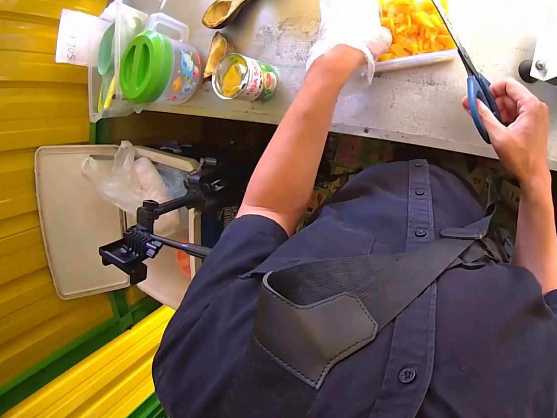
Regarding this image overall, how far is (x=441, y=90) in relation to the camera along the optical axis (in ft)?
1.31

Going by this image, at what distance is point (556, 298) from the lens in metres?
0.26

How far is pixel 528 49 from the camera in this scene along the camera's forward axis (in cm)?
30.9

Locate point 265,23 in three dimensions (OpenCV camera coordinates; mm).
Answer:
(-46, -344, 503)

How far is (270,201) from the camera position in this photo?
377mm

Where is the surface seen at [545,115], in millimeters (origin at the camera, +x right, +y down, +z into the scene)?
(291, -100, 227)

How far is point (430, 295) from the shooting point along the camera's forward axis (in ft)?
0.68

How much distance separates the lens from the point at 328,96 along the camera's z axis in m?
0.33

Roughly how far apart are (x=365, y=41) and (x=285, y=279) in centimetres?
26.6

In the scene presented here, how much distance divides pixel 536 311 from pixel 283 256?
23.4 centimetres

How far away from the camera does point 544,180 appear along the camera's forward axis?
249 millimetres

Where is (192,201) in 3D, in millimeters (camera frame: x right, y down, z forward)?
(-162, -10, 554)

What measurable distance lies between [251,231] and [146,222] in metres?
0.20

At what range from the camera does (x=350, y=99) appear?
0.47 metres

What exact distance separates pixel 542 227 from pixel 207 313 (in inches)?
14.92

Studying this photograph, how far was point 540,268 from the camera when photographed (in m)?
0.27
